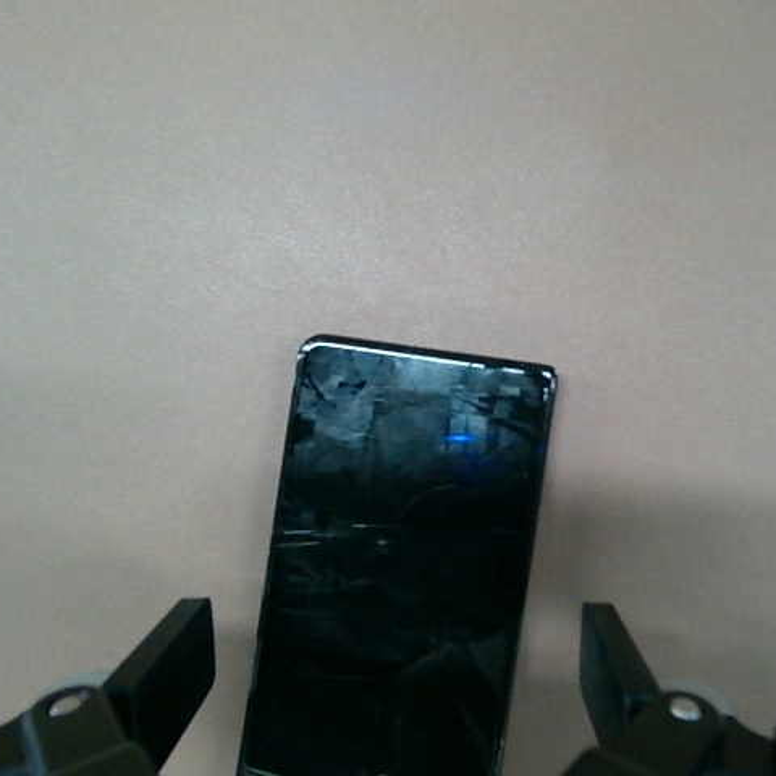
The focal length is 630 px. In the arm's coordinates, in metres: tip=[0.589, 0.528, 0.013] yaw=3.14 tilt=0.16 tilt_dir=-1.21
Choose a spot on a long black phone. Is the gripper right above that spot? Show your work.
Long black phone: at (398, 552)
Where the gripper would land: (404, 614)
Error right in the picture ≈ -0.001 m
Error up in the picture ≈ 0.016 m
Picture right, in the arm's axes = (cos(yaw), sin(yaw)) = (cos(3.14), sin(3.14)) = (-1.000, 0.002)
Picture up, in the arm's axes = (-sin(yaw), cos(yaw)) = (-0.002, -1.000)
Move = error right × picture right + error up × picture up = -0.001 × (-1.000, 0.002) + 0.016 × (-0.002, -1.000) = (0.001, -0.016) m
New position = tip + move = (0.589, 0.528) + (0.001, -0.016) = (0.590, 0.512) m
Length of the move = √(0.001² + (-0.016)²) = 0.016 m
Lined up (within 0.02 m)? 0.016 < 0.02, so yes
